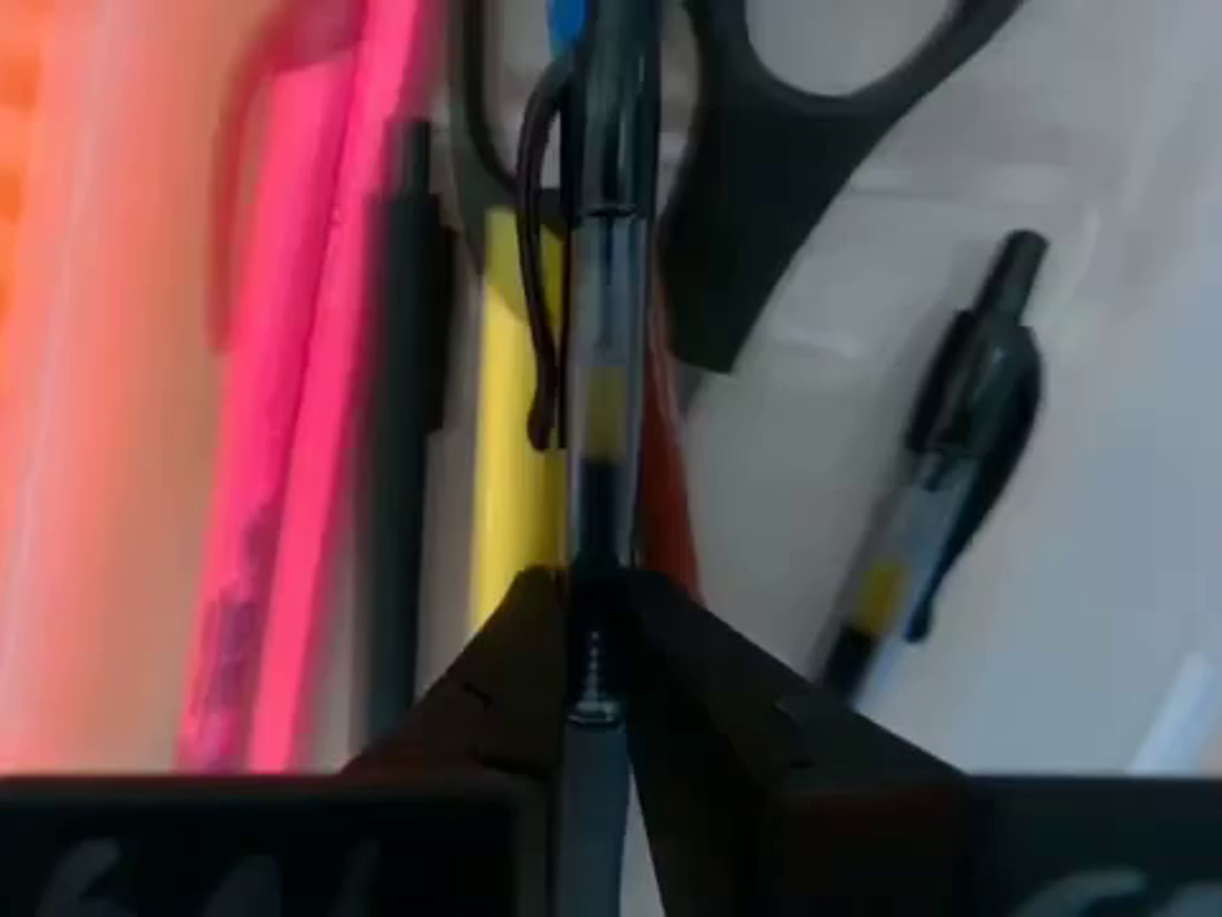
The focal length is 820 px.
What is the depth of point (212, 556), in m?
0.125
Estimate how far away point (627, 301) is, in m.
0.090
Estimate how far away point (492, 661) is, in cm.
7.7
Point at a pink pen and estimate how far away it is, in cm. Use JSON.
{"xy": [240, 495], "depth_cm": 12.1}
